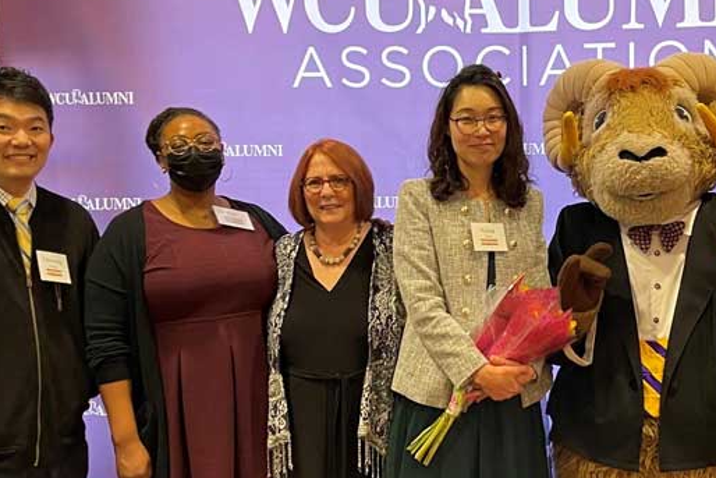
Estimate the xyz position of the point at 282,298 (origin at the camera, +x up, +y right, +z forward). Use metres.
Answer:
(-0.14, -0.17, 2.41)

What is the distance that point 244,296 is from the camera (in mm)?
2440

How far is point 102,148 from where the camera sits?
116 inches

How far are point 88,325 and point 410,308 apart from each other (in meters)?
0.75

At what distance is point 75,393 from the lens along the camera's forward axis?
2.45 metres

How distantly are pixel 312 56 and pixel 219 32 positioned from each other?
0.26 meters

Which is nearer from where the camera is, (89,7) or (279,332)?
(279,332)

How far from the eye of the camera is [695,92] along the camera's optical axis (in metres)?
2.30

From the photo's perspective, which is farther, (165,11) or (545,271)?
(165,11)

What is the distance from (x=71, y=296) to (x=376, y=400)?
2.47 ft

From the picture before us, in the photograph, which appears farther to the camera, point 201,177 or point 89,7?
point 89,7

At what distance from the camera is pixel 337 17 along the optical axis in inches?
113

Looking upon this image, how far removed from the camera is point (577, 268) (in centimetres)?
213

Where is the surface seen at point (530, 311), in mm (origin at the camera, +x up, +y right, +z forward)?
(-154, 366, 2128)

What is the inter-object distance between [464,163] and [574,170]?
0.26m

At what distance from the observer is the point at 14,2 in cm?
293

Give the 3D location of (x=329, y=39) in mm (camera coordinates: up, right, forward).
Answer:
(554, -74, 2881)

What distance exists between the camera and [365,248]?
7.97 ft

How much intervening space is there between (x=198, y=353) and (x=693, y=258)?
1.17m

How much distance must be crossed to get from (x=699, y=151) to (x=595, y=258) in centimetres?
33

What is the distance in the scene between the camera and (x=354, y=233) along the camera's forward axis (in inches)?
95.9
